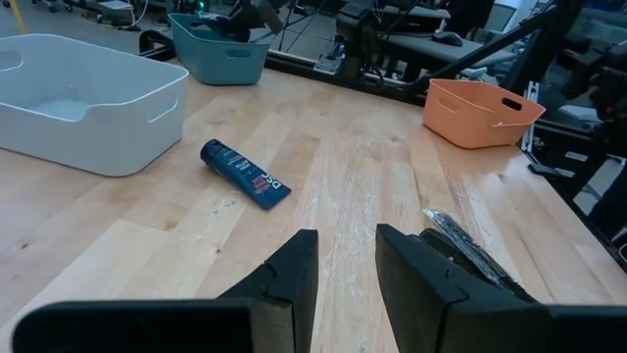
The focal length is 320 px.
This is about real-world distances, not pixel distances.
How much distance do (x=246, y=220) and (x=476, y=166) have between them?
0.38 meters

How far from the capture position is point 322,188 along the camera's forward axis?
14.57 inches

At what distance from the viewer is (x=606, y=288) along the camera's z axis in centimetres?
32.0

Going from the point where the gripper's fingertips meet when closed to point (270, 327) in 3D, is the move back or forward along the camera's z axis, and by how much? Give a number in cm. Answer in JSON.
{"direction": "back", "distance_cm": 6.3}

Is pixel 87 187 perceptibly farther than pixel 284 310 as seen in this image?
Yes

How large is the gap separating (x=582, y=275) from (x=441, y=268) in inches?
14.54

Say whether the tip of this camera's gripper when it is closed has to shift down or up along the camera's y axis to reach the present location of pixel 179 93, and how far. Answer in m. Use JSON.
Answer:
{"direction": "up", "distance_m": 0.116}

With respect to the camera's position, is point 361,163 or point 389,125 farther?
point 389,125

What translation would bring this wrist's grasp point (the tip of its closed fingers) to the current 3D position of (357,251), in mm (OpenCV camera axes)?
(28, 48, 185)

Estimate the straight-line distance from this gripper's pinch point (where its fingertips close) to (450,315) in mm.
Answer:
55

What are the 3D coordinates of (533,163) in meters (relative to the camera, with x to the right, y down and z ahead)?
(0.381, -0.029, 0.551)

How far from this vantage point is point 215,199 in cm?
31.7

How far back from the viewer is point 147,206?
0.29m

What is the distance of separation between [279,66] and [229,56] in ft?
0.65

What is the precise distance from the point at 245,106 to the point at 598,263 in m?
0.51

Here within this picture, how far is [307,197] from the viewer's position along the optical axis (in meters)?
0.35

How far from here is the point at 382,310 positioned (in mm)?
247

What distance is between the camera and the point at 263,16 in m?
0.50

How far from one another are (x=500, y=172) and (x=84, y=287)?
54.1cm

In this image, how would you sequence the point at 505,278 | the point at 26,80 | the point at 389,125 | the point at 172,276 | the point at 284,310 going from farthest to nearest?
1. the point at 389,125
2. the point at 26,80
3. the point at 505,278
4. the point at 172,276
5. the point at 284,310

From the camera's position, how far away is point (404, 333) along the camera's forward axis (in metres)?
0.08

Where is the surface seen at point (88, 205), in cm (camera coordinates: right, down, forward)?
(-20.1, 2.3, 27.7)

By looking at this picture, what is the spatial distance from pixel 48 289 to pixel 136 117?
15.6 centimetres

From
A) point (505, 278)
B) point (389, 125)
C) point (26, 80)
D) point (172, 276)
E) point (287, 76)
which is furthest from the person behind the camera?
point (287, 76)

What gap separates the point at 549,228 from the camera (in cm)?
39.2

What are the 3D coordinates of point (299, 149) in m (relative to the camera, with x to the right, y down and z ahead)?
(-0.023, -0.041, 0.436)
